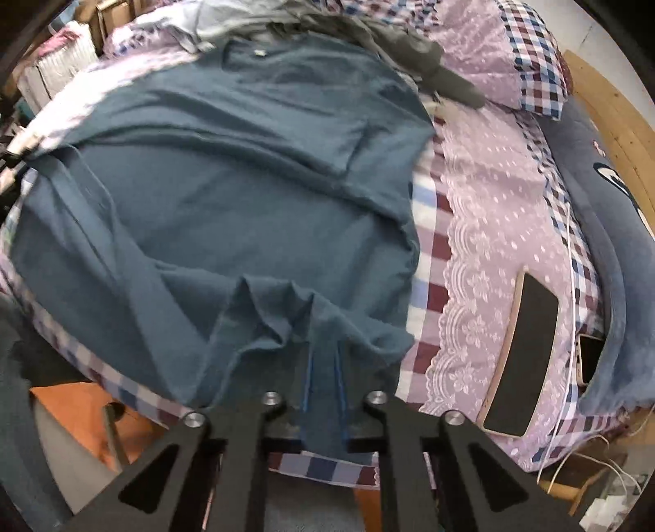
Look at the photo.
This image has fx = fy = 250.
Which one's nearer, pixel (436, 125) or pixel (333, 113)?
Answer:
pixel (333, 113)
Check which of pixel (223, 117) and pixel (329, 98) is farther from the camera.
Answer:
pixel (329, 98)
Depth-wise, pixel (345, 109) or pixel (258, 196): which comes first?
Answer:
pixel (258, 196)
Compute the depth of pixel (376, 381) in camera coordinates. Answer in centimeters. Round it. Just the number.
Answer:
9
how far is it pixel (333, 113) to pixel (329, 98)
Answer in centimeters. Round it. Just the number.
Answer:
3
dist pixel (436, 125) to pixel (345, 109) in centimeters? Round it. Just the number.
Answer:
15
